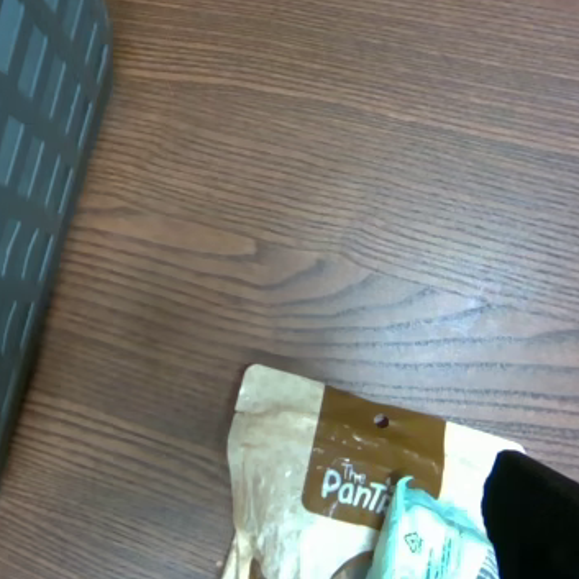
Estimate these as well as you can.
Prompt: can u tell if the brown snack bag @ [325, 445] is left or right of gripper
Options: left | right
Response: right

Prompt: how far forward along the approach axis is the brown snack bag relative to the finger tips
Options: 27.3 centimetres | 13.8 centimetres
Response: 13.8 centimetres

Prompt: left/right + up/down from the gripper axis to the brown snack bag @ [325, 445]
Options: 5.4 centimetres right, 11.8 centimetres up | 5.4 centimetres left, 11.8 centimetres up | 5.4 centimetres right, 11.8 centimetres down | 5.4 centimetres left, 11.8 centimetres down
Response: 5.4 centimetres right, 11.8 centimetres down

